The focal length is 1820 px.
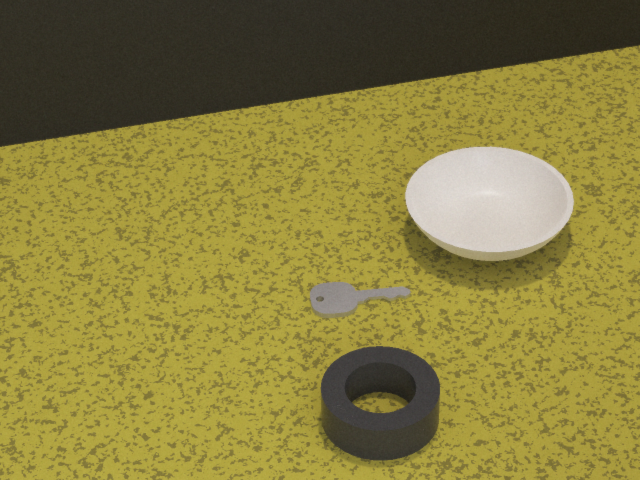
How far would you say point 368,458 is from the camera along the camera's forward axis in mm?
805

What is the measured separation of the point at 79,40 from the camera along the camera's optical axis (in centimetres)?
95.5

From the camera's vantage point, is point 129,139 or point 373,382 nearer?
point 373,382

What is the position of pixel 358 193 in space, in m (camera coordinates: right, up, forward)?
(0.020, 0.024, 0.950)

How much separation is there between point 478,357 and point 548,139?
175 mm

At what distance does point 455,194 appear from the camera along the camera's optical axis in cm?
93.8

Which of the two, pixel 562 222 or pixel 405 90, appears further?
pixel 405 90

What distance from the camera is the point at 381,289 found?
0.888 m

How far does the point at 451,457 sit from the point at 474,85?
0.932 ft

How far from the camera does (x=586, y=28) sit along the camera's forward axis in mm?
1032

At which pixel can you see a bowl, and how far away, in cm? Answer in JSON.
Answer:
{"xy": [489, 202], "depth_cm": 93.6}

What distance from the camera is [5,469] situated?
0.805 meters

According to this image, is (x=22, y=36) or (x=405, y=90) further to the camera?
(x=405, y=90)

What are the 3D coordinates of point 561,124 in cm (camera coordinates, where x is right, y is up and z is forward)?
(13.2, 6.3, 99.3)

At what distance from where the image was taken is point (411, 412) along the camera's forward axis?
31.54 inches

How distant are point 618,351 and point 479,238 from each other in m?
0.099

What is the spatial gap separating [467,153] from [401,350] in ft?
0.489

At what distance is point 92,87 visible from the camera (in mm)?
975
